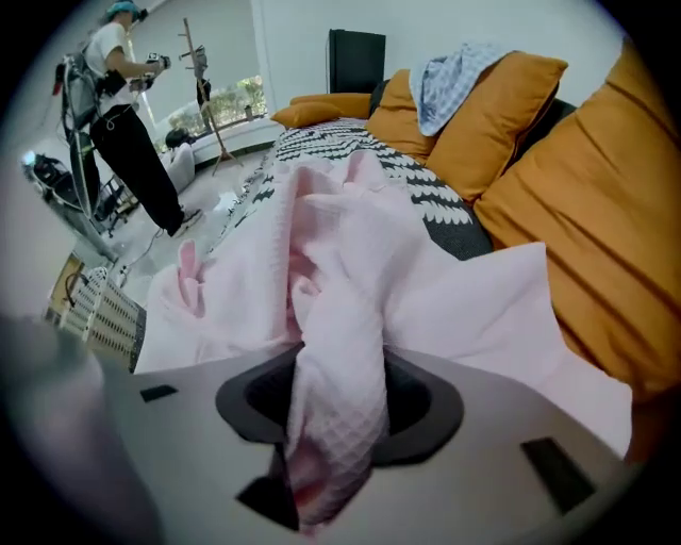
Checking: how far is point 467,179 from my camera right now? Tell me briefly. It's about 9.0 in away.
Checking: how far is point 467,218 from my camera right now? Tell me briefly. It's about 8.3 in away.
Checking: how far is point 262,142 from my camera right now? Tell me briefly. It's about 59.3 in away.
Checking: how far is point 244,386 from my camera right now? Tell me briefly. It's about 1.9 in away.
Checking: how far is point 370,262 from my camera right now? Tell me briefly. It's about 4.1 in away.
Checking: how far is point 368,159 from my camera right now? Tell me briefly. It's about 9.2 in away.
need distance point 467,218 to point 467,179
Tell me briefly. About 3.5 in apart.
